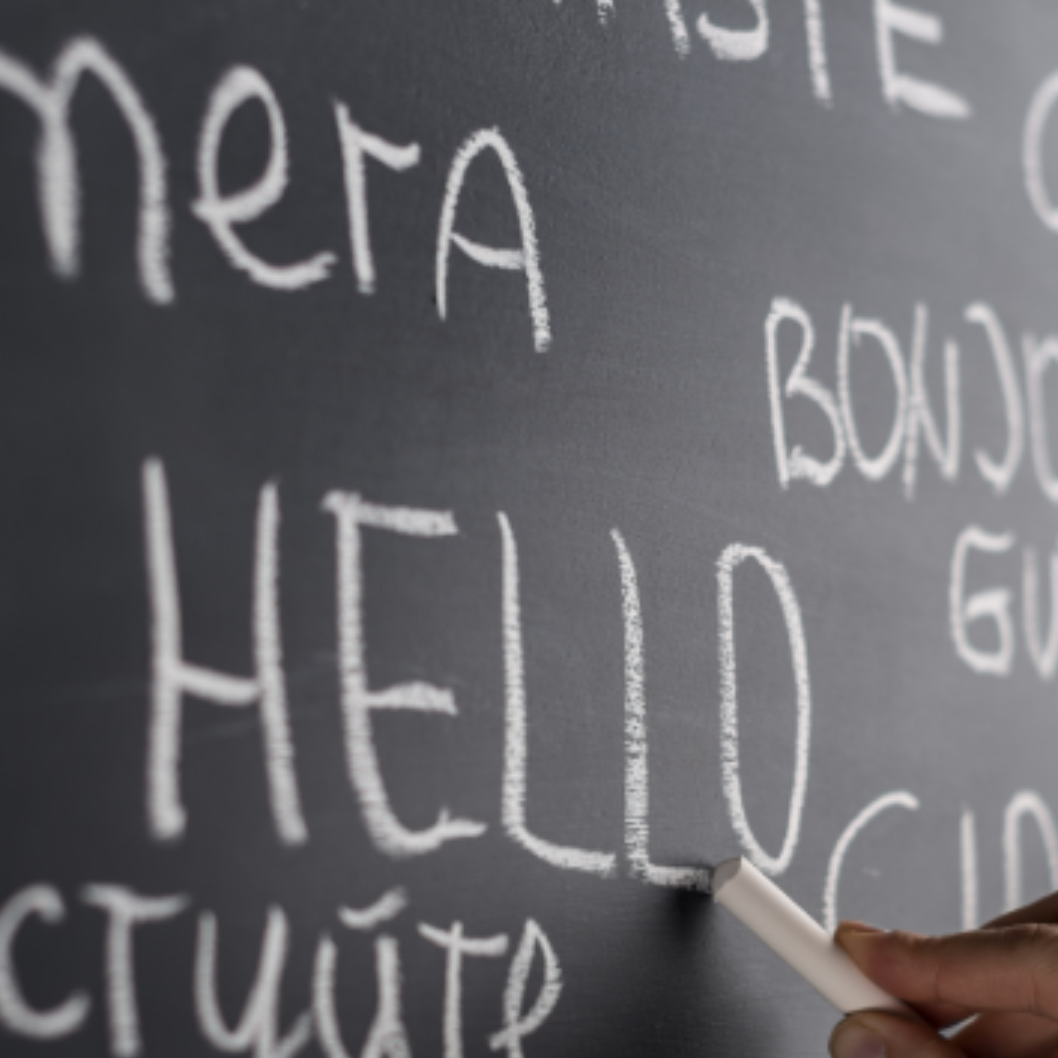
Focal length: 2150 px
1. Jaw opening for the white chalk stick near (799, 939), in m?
0.01 m
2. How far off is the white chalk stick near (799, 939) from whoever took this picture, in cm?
40 cm
